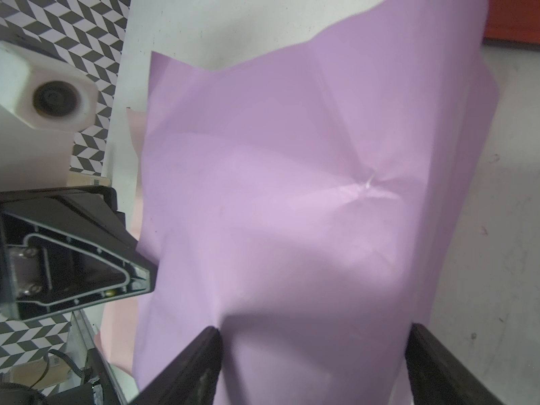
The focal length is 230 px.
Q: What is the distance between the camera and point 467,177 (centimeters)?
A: 10 centimetres
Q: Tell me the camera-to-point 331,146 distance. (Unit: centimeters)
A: 7 centimetres
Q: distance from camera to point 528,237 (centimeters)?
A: 8 centimetres
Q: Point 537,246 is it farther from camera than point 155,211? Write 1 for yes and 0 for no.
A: 0
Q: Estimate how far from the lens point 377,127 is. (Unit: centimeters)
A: 7 centimetres
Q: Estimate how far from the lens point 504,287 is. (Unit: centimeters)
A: 9 centimetres
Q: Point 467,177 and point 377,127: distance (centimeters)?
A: 6 centimetres
